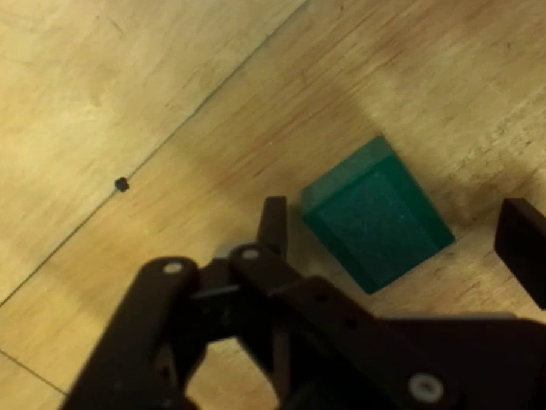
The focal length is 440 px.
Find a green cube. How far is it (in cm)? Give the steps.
Position in the image: (377, 218)
Edge pixels: (335, 166), (409, 270)
Apparent span = √((409 - 335)² + (270 - 166)²) = 128 px
Physical span ≈ 4.6 cm
Depth = focal length × physical span / apparent span = 440 × 4.6 / 128 = 15.8 cm
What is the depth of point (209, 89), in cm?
15.6
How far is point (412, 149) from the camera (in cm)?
16.2
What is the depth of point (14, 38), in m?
0.151
